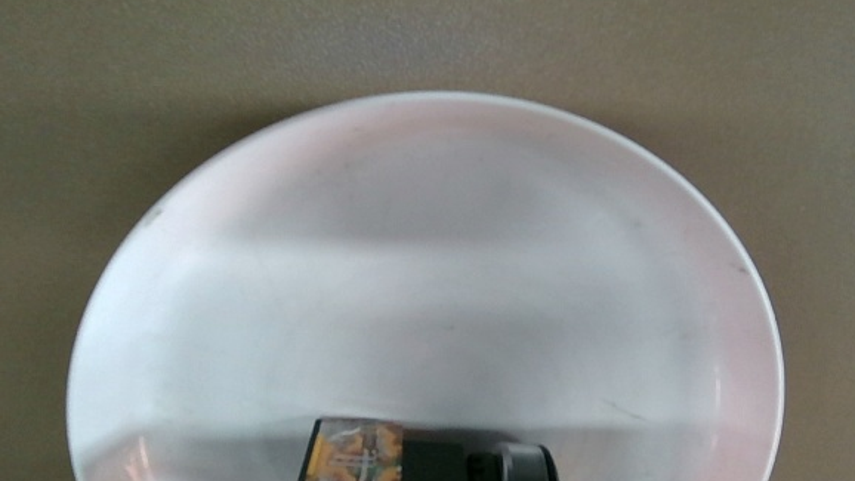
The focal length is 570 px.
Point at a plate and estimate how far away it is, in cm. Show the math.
Location: (435, 259)
Opposite edges: (70, 373), (781, 373)
Apparent span = 781 - 70 = 711 px
Physical span ≈ 17.7 cm
Distance from the camera = focal length * physical span / apparent span = 570 * 17.7 / 711 = 14.2 cm
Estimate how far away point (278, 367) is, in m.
0.16
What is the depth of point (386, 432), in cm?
15.9
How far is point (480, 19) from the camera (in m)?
0.13
